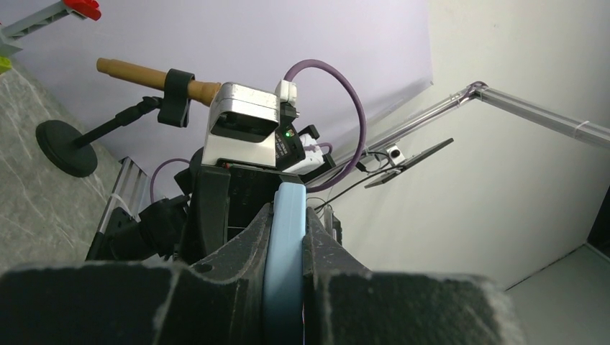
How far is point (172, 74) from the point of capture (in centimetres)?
52.8

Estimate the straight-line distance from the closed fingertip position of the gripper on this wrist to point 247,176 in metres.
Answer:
0.095

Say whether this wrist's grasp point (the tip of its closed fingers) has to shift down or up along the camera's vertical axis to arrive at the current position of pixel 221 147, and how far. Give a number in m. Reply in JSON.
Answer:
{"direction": "up", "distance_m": 0.038}

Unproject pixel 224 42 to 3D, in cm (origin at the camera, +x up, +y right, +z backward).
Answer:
(28.7, -17.4, -67.0)

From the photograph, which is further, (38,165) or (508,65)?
(508,65)

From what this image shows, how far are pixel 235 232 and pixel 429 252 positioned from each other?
1.623 m

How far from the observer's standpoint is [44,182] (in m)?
0.461

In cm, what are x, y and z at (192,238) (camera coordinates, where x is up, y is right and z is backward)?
(-4.7, -8.1, -22.3)

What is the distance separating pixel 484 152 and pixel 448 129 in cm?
28.2

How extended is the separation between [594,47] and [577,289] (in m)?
1.806

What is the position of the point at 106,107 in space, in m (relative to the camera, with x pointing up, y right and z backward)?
(0.143, -0.421, -0.657)

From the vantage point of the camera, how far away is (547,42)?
1.111 m

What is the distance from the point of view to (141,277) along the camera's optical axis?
34 mm

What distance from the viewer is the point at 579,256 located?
226.6cm

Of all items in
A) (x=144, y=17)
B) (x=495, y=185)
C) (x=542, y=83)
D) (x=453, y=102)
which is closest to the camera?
(x=144, y=17)

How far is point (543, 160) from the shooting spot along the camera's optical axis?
1.517 meters

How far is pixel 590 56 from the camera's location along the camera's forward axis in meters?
1.217

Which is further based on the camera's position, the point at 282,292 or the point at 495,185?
the point at 495,185

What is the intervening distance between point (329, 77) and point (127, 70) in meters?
0.479

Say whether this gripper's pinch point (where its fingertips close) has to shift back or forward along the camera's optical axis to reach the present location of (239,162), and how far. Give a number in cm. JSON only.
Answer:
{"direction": "forward", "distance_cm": 9.3}

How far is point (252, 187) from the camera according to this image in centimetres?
24.1

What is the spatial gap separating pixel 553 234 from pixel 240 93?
2.549m

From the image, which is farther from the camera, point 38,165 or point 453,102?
point 453,102

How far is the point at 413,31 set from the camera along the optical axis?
86.3cm

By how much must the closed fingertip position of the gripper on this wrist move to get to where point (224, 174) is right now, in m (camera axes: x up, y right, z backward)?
(0.018, -0.050, -0.068)

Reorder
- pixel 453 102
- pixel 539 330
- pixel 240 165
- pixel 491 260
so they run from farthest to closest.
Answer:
1. pixel 539 330
2. pixel 491 260
3. pixel 453 102
4. pixel 240 165

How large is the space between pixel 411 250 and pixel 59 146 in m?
1.502
